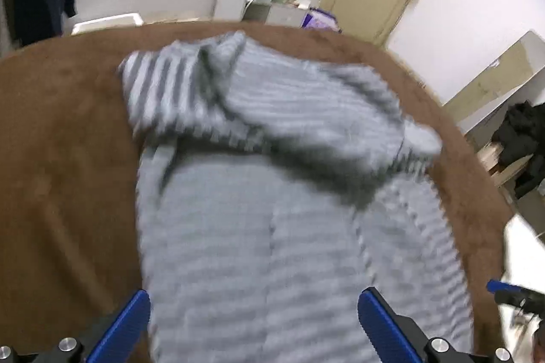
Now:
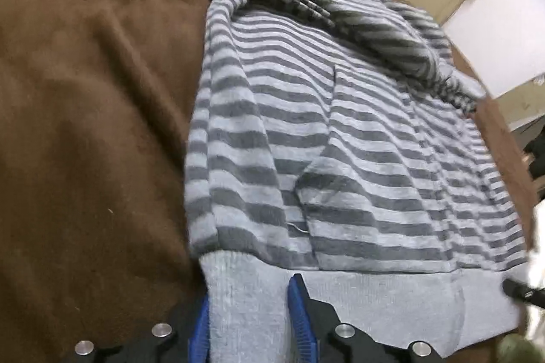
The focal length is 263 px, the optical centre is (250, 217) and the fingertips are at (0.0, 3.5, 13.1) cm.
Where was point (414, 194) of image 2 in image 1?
[351, 338]
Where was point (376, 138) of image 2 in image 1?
[313, 300]
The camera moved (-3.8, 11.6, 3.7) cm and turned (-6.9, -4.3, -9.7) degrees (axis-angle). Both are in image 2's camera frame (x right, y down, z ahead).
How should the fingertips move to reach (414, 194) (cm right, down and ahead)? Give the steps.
In image 1: (351, 338)
Lens distortion: too large to triangulate
Depth by eye ≈ 17.0 cm
Right of the camera ≈ 12.4 cm
Down from the camera ≈ -1.8 cm
From the fingertips = (right, down, depth) − fingertips = (12.4, -1.8, 17.0) − (0.0, 3.5, 13.1) = (12.4, -5.3, 3.9) cm
Between the fingers? no
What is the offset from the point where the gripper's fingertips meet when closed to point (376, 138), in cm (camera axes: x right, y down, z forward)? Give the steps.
In image 1: (313, 300)
Lens distortion: too large to triangulate
Depth by eye ≈ 18.0 cm
Right of the camera ≈ 9.7 cm
Down from the camera ≈ -6.2 cm
From the fingertips = (right, down, depth) − fingertips = (9.7, -6.2, 18.0) − (0.0, 3.5, 13.1) = (9.7, -9.7, 4.9) cm
Between the fingers? no
